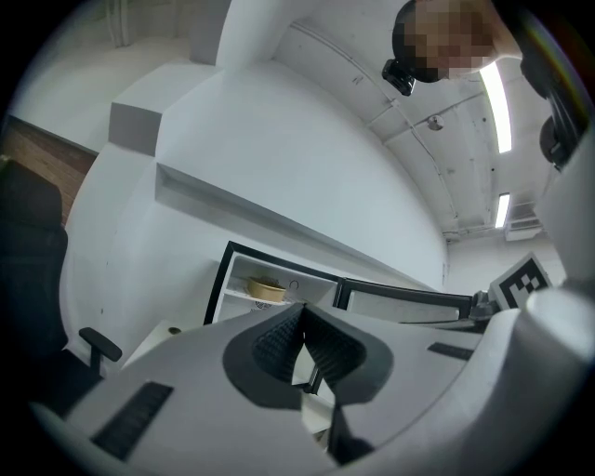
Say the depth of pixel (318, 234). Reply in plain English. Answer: Roughly 0.905 m.
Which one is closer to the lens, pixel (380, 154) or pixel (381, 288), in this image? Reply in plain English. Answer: Should be pixel (381, 288).
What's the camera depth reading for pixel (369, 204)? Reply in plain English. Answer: It's about 1.177 m away.
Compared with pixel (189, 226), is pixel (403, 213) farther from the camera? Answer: Yes.
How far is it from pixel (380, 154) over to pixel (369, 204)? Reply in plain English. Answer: 0.891 m
